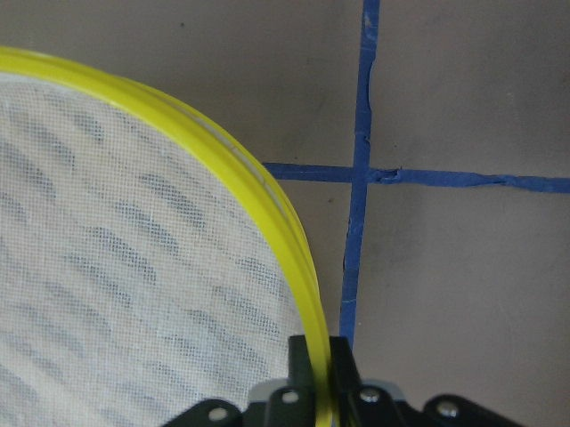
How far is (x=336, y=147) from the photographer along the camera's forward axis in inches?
10.19

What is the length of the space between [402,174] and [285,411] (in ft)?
0.613

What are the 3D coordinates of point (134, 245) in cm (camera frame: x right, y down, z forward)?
(-5.7, 1.2, 15.7)

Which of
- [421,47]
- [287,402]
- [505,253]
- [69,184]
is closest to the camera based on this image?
[287,402]

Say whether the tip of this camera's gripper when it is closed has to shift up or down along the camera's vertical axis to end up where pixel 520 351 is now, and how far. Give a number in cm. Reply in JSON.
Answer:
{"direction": "down", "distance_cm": 3.7}

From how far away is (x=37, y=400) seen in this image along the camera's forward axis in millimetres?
167

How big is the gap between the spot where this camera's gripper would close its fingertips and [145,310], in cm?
7.0

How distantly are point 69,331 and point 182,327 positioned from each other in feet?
0.148

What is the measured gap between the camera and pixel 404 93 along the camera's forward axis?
25.4 centimetres

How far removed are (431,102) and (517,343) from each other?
0.173 metres

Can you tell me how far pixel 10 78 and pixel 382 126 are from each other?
0.194m

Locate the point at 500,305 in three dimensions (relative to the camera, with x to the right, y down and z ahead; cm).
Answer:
(14.2, 6.2, 27.6)

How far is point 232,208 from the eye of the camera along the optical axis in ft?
0.494

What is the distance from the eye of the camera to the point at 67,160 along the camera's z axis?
0.490 ft

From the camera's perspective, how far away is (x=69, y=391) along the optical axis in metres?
0.167

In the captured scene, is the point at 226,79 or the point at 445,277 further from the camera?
the point at 445,277

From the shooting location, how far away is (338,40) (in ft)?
0.817

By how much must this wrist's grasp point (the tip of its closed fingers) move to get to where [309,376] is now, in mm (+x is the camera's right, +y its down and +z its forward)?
(-5, -7, -33)

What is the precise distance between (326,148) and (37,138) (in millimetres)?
160

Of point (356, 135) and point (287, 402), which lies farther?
point (356, 135)

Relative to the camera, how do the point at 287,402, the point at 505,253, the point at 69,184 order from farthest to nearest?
the point at 505,253 > the point at 69,184 > the point at 287,402

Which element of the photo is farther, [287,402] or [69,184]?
[69,184]

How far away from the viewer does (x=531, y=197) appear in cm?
26.5

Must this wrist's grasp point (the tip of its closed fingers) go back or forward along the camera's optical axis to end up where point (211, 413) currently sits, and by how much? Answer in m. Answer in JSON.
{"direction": "back", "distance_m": 0.056}

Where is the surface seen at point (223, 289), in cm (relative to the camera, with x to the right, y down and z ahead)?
(-2.4, 2.9, 15.9)

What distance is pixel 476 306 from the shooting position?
276 millimetres

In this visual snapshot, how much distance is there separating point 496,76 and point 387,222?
0.363 ft
